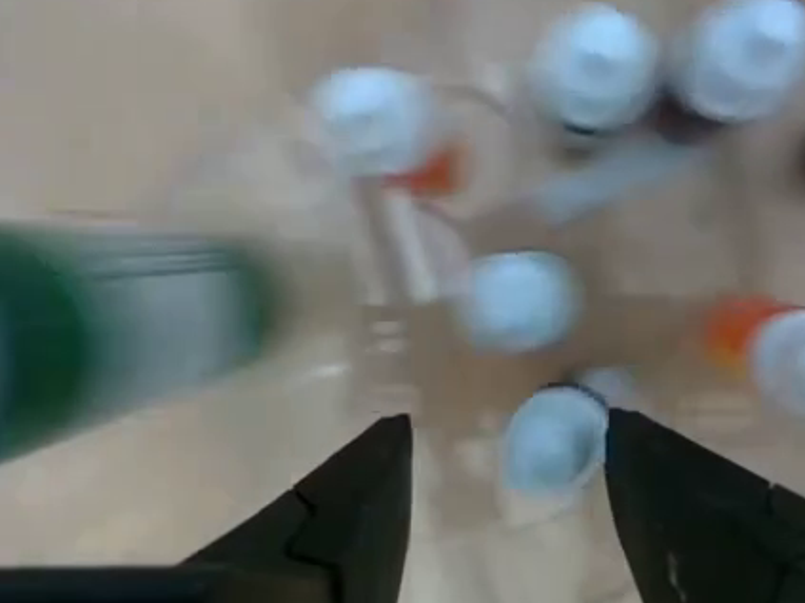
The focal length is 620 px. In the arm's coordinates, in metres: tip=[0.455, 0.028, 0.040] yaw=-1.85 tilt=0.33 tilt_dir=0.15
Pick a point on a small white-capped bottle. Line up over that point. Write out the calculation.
Small white-capped bottle: pixel (554, 438)
Spot straight below the gripper: (512, 392)
Gap right in the picture ≈ 0.010 m
Gap up in the picture ≈ -0.005 m
Picture right, in the arm's axes = (cos(yaw), sin(yaw)) = (cos(-1.85), sin(-1.85)) = (-0.276, -0.961)
Picture up, in the arm's axes = (-sin(yaw), cos(yaw)) = (0.961, -0.276)
Move = gap right × picture right + gap up × picture up = 0.010 × (-0.276, -0.961) + (-0.005) × (0.961, -0.276) = (-0.008, -0.008) m
Target = tip + move = (0.455, 0.028) + (-0.008, -0.008) = (0.447, 0.020) m
Length of the move = √((-0.008)² + (-0.008)²) = 0.011 m
Lined up already (within 0.02 m)? 0.011 < 0.02, so yes
